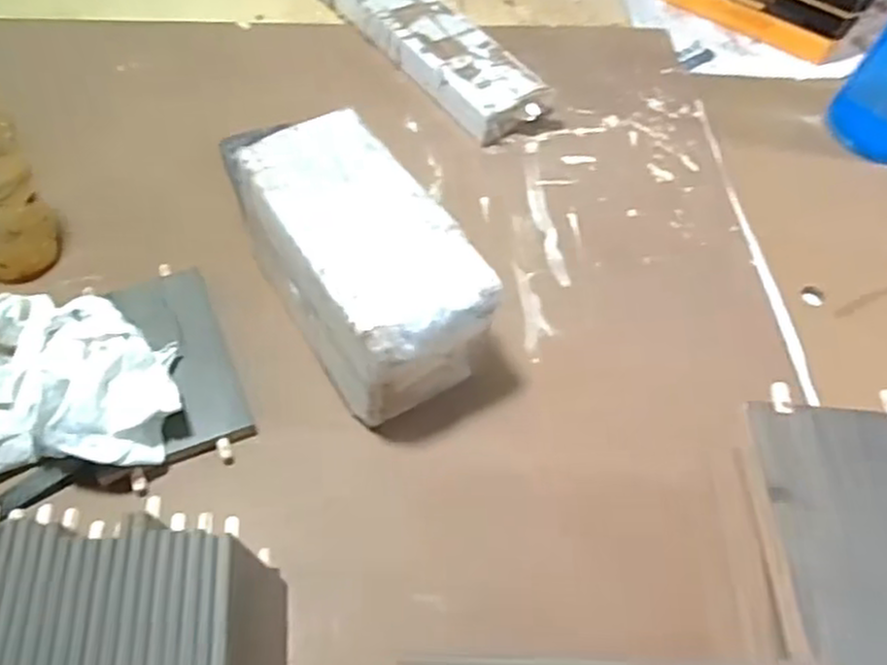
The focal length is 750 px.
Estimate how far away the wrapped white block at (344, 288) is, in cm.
56.1
